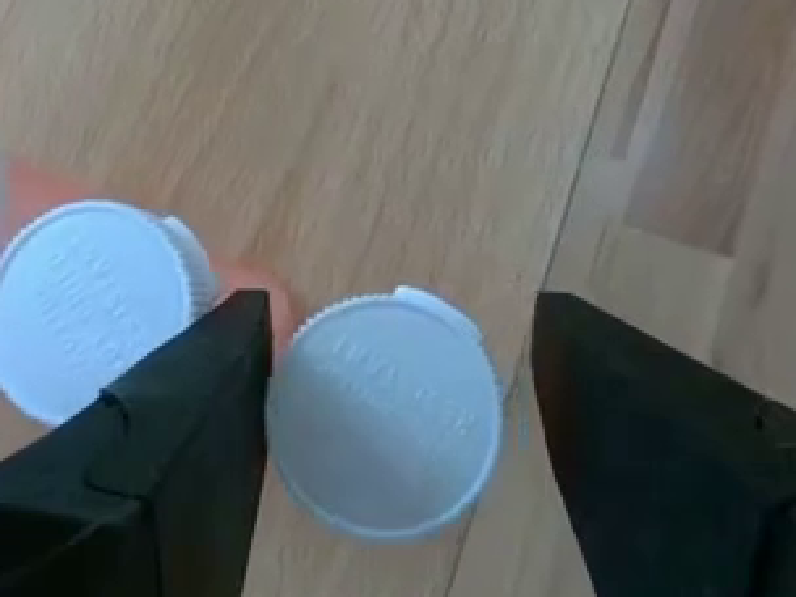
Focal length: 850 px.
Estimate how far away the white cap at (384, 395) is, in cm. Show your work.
Actual size ≈ 2.6 cm
Opposite edges: (384, 297), (384, 540)
Apparent size = 540 - 297 = 243 px
Distance = focal length * actual size / apparent size = 850 * 2.6 / 243 = 9.1 cm
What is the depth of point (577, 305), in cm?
10.1
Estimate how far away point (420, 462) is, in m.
0.092
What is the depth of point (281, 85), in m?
0.165
